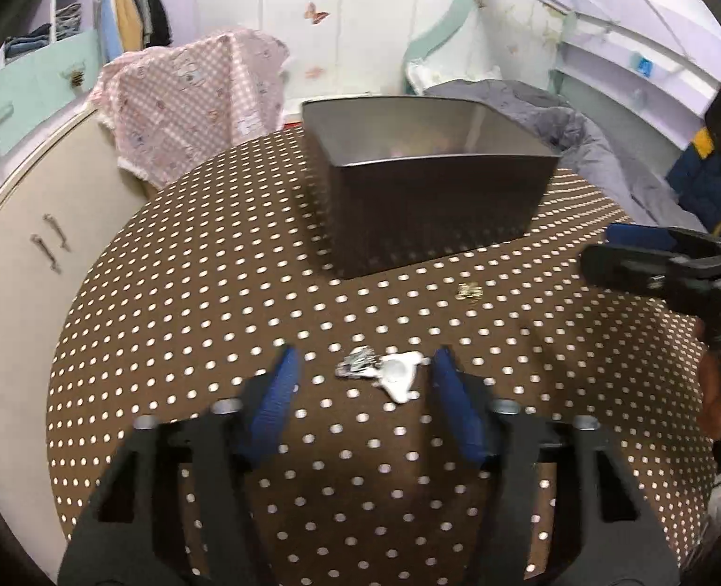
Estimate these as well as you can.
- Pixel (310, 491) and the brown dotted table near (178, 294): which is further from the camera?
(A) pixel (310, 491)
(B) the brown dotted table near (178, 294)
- B
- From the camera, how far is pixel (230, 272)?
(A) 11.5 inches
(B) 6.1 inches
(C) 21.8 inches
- B
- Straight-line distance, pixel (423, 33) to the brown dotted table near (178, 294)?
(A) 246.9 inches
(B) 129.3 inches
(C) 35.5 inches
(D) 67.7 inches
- D
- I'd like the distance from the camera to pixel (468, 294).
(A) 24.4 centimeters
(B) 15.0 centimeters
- B
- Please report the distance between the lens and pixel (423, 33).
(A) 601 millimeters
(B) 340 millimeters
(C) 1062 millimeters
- C
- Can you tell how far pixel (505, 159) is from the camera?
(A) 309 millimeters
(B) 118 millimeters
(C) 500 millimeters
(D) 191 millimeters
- B
